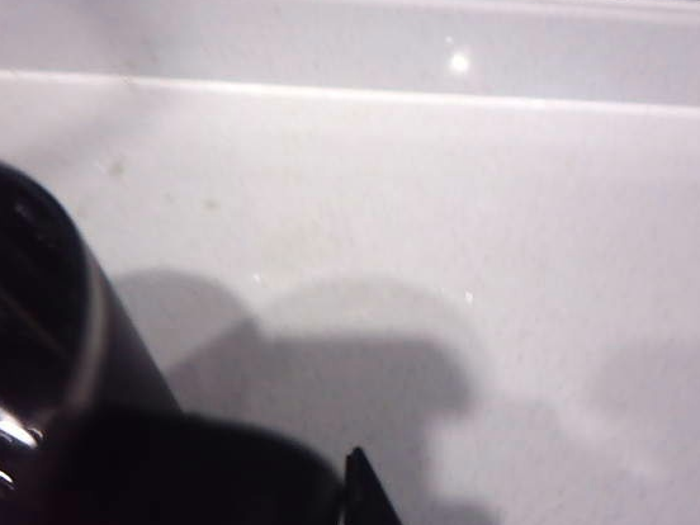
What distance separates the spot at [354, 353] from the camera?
Somewhere near 21.2 cm.
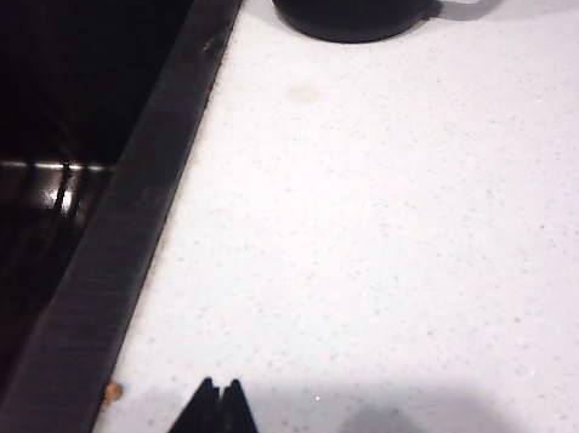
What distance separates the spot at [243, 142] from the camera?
Somewhere near 21.6 cm.
